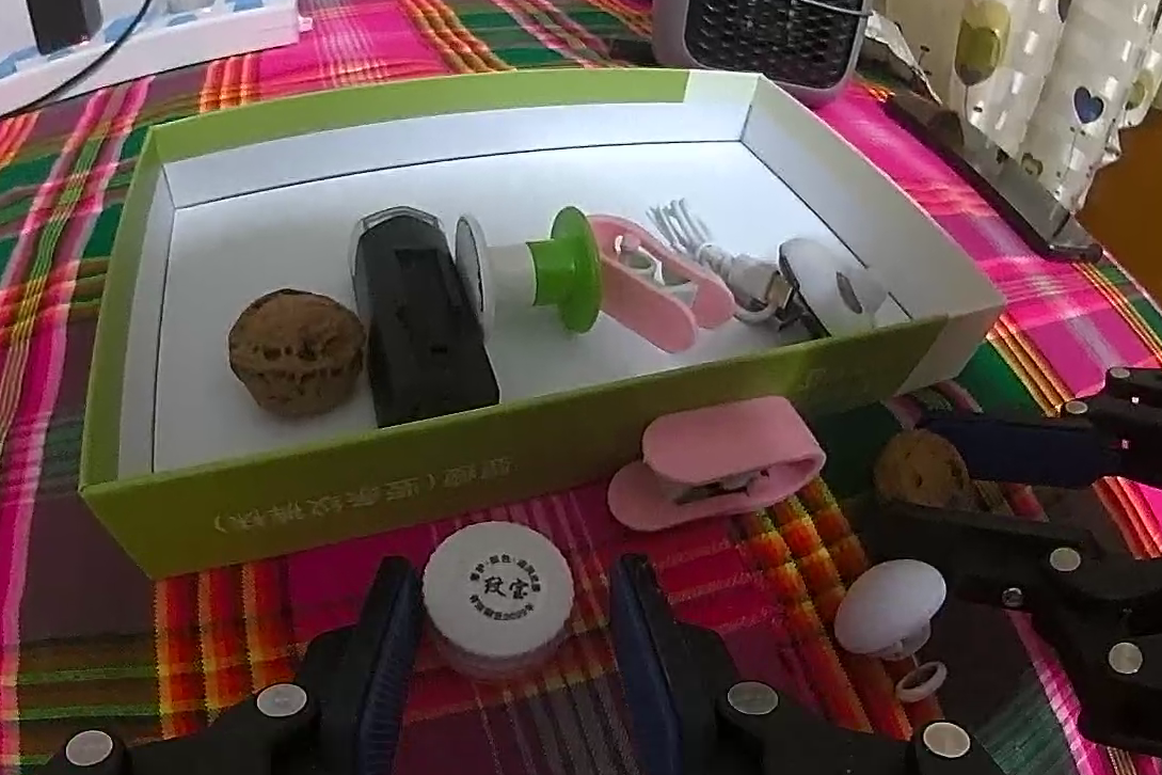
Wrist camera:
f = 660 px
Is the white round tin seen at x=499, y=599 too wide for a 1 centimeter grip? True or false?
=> true
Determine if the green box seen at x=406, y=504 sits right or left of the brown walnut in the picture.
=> left
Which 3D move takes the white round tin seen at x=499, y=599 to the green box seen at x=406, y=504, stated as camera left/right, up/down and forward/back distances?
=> 1.9 centimeters to the left, 1.4 centimeters up, 1.8 centimeters forward
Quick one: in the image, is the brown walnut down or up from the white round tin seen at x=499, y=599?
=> up
